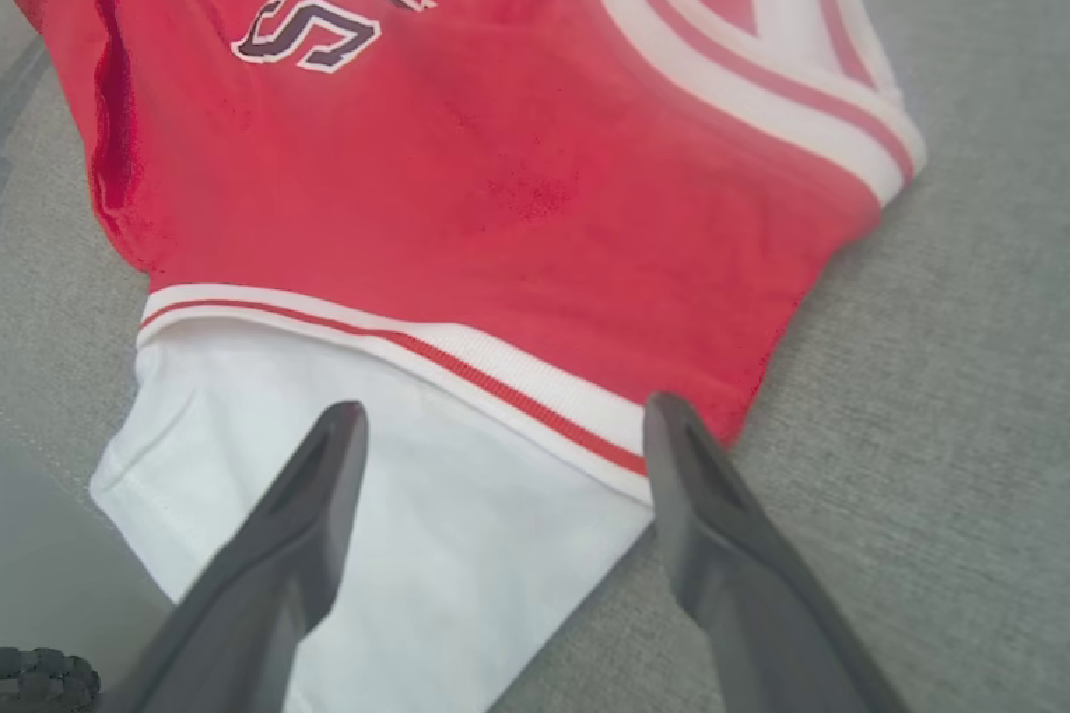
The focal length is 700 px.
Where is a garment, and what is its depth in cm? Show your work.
Pixel: (500, 132)
Opposite edges: (146, 306), (888, 69)
Span in pixels = √((888 − 146)² + (306 − 69)²) = 779 px
Actual span ≈ 19.2 cm
Distance = focal length × actual span ÷ span in pixels = 700 × 19.2 ÷ 779 = 17.3 cm
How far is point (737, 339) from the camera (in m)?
0.132
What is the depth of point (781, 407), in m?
0.127
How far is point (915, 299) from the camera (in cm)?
12.4
